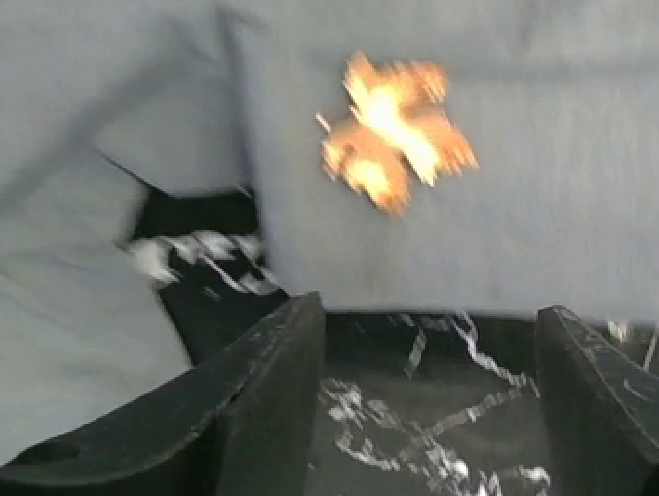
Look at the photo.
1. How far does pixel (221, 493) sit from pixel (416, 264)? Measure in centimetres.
Roughly 17.0 cm.
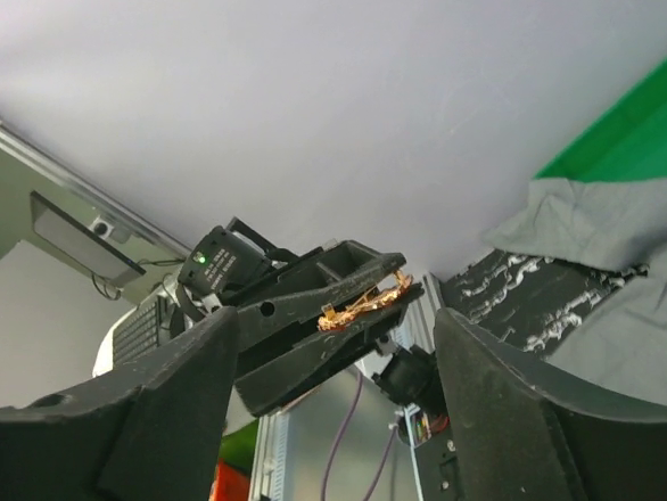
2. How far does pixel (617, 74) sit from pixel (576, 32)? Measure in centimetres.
Roughly 10.9 cm.
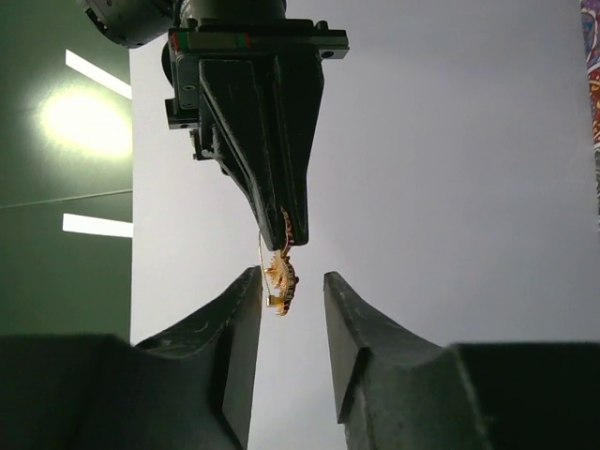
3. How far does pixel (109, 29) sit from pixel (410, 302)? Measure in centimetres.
Roughly 57.0 cm.
